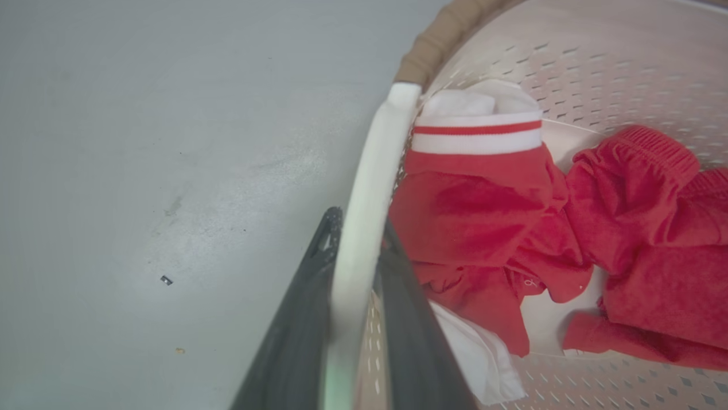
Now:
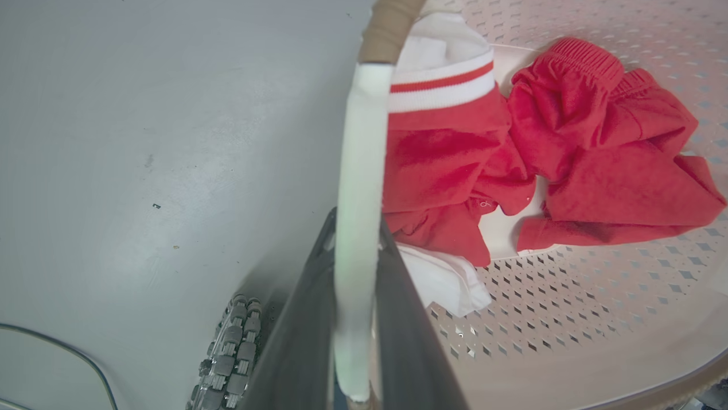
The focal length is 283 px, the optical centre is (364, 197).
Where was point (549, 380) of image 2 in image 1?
out of view
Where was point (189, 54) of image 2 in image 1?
[270, 43]
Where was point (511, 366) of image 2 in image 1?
out of view
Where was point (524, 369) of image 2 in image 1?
out of view
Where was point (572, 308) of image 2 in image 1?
out of view
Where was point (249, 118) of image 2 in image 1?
[349, 158]
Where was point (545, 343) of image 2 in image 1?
out of view
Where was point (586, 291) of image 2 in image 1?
out of view
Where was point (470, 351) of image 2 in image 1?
out of view
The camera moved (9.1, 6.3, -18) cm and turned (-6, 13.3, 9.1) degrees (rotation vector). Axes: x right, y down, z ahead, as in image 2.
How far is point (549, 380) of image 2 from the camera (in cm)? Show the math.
Match in image 1: out of view, so can't triangulate
Depth ≈ 20.5 cm
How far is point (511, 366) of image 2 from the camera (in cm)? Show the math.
Match in image 1: out of view, so can't triangulate
Depth ≈ 21.5 cm
